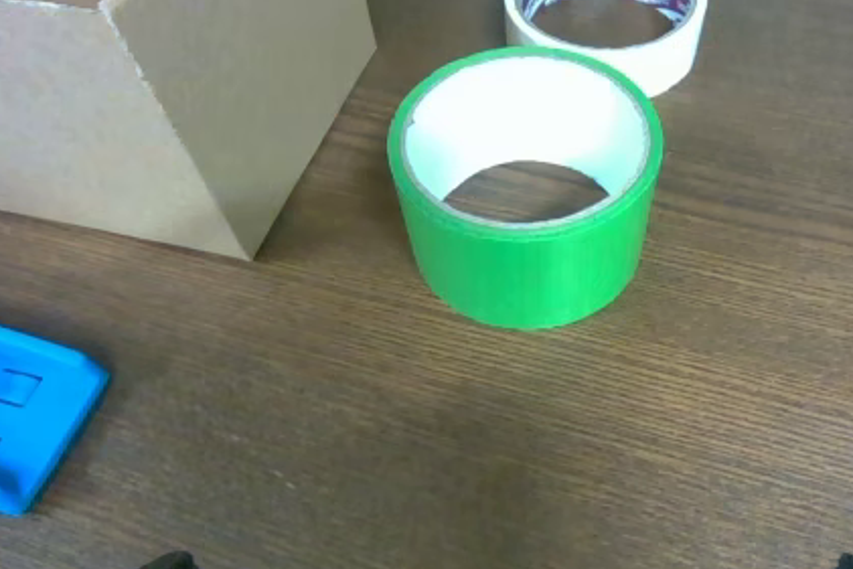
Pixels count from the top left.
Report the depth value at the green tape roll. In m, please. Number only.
0.27
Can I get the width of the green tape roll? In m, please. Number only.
0.08
